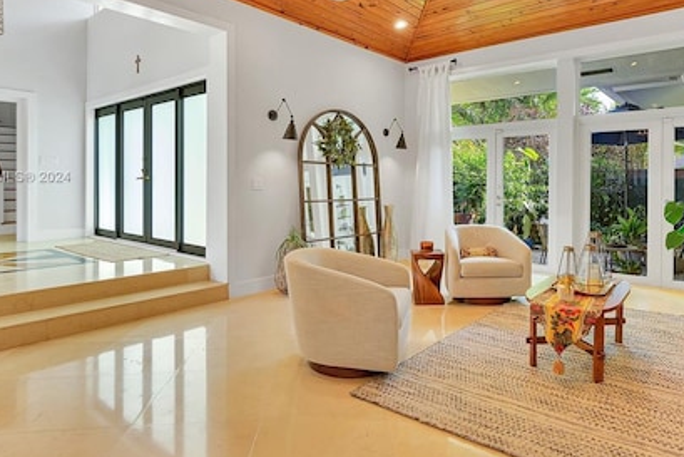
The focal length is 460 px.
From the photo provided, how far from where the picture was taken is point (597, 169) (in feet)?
15.8

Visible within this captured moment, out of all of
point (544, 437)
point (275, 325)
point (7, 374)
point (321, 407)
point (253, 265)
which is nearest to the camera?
point (544, 437)

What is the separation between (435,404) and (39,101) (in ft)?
22.4

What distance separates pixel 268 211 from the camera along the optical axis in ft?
15.8

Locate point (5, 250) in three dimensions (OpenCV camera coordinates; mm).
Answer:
(-3910, 207, 5917)

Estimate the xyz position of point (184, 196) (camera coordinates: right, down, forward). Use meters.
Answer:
(-1.80, -0.40, 5.55)

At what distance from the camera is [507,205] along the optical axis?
557 centimetres

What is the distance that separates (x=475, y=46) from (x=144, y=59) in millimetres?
4229

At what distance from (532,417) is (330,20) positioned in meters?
4.31

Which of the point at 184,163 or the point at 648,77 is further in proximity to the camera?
the point at 184,163

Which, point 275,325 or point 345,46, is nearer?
point 275,325

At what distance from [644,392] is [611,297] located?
0.58 metres

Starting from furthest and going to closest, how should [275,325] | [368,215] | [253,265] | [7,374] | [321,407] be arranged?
[368,215], [253,265], [275,325], [7,374], [321,407]

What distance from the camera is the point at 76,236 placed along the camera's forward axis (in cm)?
711

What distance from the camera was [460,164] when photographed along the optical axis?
234 inches

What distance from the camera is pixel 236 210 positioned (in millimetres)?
4564

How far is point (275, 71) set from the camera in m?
4.71

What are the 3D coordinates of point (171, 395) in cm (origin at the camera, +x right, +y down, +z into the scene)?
(-89, 88, 268)

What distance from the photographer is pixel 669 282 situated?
451 cm

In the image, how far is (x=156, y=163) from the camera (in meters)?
5.98

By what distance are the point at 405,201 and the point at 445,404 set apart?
4.08 metres

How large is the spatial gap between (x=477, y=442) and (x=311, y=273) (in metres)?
1.21

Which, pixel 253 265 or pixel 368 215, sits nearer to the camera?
pixel 253 265
